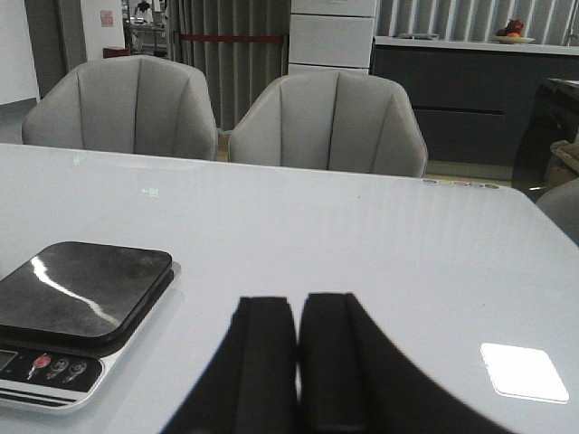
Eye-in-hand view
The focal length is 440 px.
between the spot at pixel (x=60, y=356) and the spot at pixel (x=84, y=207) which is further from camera spot at pixel (x=84, y=207)
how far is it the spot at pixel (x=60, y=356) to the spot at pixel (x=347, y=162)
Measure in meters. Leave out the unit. 0.897
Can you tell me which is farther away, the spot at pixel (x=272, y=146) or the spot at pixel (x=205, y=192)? spot at pixel (x=272, y=146)
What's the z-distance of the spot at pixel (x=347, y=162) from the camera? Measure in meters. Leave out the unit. 1.143
